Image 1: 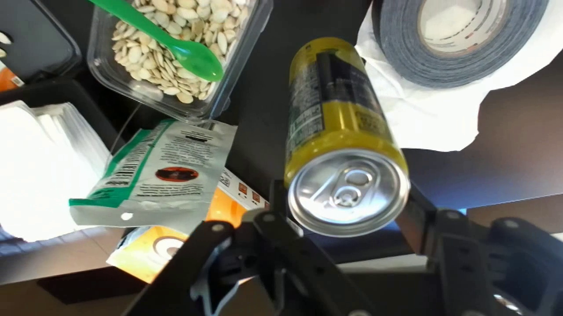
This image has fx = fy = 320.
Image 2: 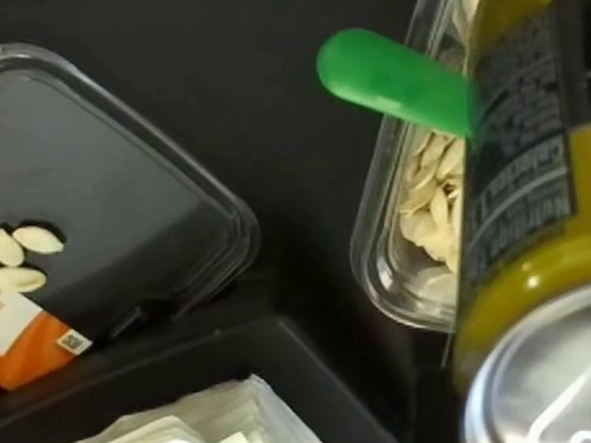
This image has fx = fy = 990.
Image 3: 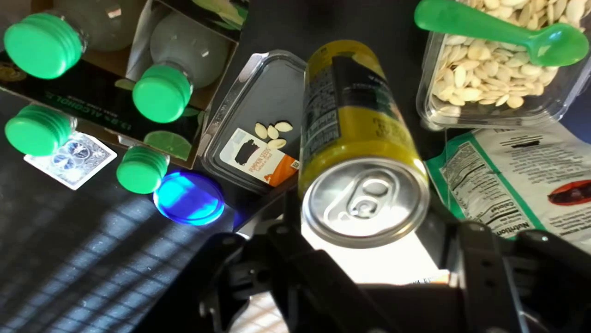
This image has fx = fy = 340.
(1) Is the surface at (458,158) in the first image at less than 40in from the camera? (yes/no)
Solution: Yes.
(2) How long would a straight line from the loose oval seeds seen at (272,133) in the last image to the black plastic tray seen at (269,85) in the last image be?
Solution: 2.2in.
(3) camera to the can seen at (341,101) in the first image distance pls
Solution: 6.0in.
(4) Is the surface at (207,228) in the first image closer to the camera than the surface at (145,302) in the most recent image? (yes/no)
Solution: Yes.
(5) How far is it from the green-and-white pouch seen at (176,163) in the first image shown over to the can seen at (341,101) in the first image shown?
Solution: 9.7in.
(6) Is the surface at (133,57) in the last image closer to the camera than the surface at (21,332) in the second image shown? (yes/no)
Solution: Yes.
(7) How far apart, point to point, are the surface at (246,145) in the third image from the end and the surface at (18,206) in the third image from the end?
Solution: 12.0in.
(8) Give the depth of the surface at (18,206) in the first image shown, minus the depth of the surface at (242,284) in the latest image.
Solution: 11.9in.
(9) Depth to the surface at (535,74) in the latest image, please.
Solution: 11.5in.
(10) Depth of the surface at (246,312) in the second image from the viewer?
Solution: 15.7in.
